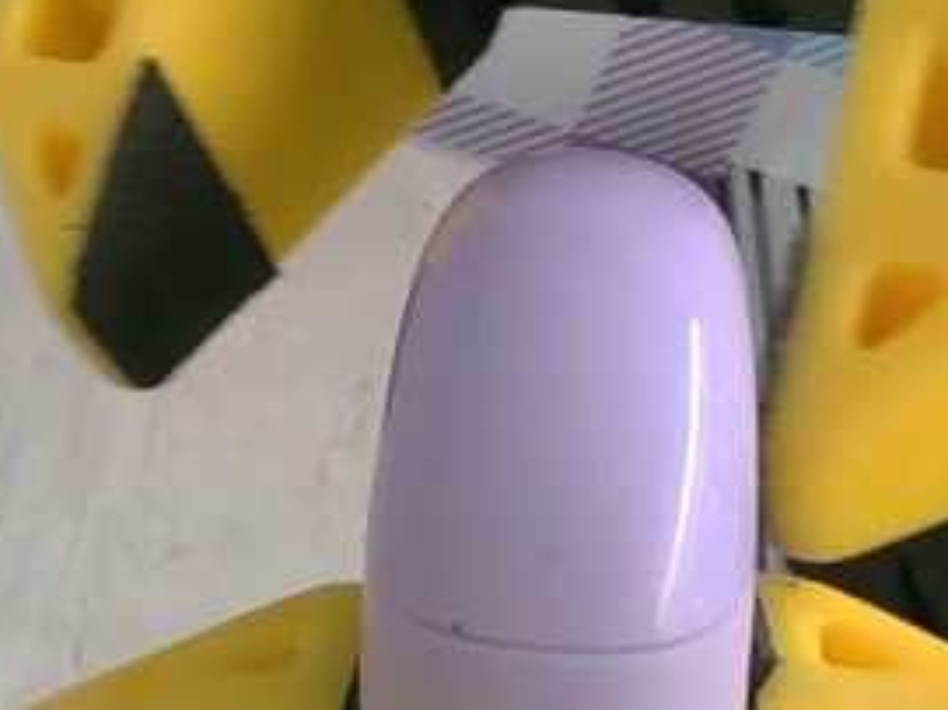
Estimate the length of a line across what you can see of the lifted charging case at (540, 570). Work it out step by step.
Actual span ≈ 1.9 cm
Endpoints: (365, 570), (757, 570)
Apparent span = 757 - 365 = 392 px
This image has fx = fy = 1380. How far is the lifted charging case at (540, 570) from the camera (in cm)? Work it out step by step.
Distance from the camera = focal length * actual span / apparent span = 1380 * 1.9 / 392 = 6.7 cm
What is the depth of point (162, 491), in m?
0.48
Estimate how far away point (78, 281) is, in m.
0.11
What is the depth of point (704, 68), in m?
0.74
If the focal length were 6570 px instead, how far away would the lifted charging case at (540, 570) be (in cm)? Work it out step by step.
Distance from the camera = focal length * actual span / apparent span = 6570 * 1.9 / 392 = 31.8 cm
